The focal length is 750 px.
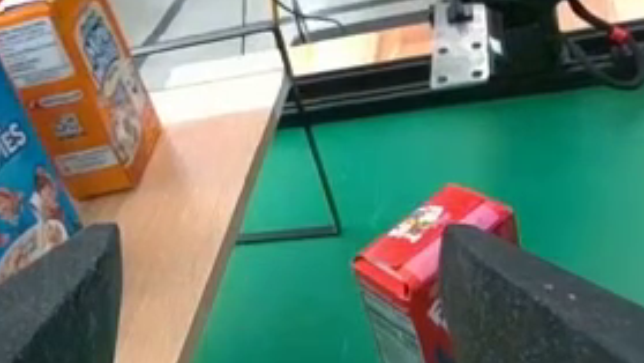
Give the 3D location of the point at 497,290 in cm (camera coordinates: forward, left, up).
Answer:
(9.3, -2.0, -1.3)

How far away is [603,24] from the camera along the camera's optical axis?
2.193ft

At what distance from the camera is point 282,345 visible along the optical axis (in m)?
0.510

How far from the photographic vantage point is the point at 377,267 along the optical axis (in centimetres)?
36.6

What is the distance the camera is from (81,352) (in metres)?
0.083

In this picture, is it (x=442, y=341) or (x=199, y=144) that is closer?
(x=442, y=341)

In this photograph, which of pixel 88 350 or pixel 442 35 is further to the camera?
pixel 442 35

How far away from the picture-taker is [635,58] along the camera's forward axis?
64.1 centimetres

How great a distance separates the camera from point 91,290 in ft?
0.280

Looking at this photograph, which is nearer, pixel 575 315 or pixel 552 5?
pixel 575 315

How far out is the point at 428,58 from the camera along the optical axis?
73.8cm

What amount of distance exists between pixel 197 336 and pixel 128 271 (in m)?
0.060

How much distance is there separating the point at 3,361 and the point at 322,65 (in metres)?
0.758

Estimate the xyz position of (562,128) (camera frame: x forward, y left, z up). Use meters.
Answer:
(0.623, -0.187, 0.043)

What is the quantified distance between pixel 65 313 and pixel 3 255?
0.275 metres

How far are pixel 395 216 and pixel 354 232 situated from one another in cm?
3.4

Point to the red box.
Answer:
[428,315]

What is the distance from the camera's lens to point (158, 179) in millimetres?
431
